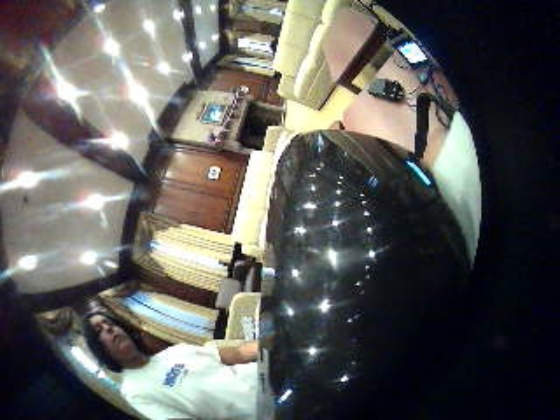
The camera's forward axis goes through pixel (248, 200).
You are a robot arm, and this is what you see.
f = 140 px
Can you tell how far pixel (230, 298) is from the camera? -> 189 cm
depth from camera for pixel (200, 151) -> 409 cm
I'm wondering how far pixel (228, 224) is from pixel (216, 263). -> 111 cm
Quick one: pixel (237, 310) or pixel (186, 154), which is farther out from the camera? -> pixel (186, 154)
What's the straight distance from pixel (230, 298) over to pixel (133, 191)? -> 440 cm
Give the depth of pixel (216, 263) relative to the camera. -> 337 cm
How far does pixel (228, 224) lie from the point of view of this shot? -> 369 cm
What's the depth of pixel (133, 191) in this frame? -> 368 cm
